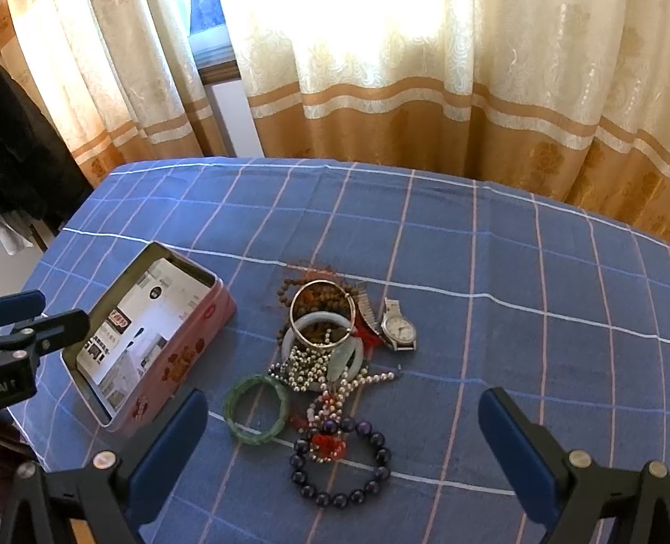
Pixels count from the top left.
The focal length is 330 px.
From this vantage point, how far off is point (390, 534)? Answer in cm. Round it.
19
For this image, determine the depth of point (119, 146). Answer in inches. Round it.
37
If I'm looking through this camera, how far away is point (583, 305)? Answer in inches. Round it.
11
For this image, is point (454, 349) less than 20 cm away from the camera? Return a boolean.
false
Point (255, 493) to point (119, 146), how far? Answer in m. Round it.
1.19
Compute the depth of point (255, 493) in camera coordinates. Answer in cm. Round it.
23
